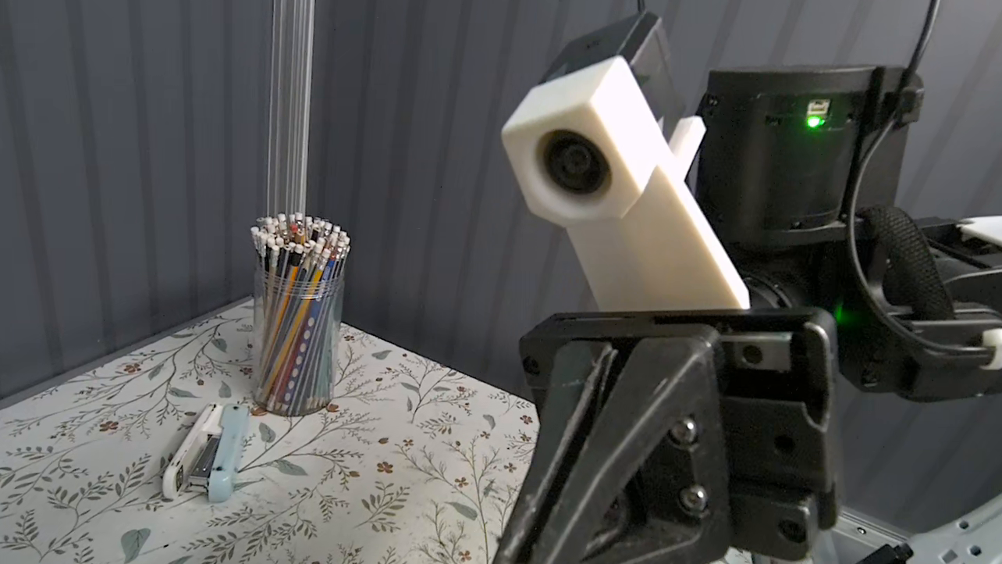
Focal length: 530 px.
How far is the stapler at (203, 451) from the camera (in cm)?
46.6
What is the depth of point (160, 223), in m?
0.604
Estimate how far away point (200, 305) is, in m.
0.700
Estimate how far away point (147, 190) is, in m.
0.579
